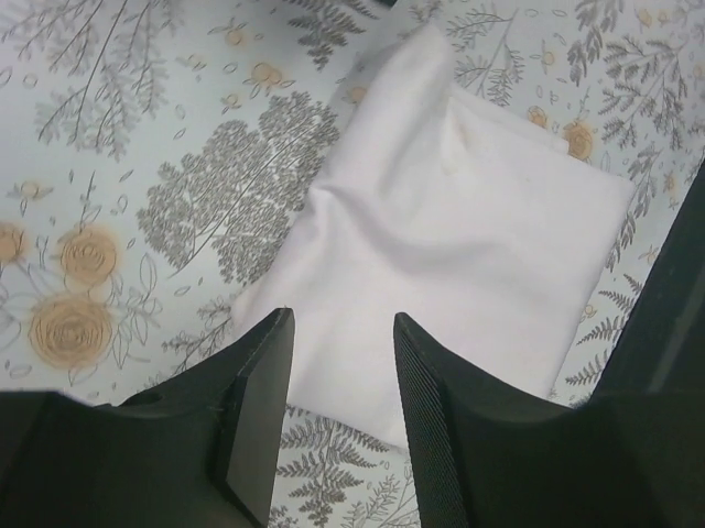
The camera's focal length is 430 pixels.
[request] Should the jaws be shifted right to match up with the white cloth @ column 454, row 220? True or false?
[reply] true
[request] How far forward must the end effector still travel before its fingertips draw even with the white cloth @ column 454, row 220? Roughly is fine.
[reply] ~0.10 meters
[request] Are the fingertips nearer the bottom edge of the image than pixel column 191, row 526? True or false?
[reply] false
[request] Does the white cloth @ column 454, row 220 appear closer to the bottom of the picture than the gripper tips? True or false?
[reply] false
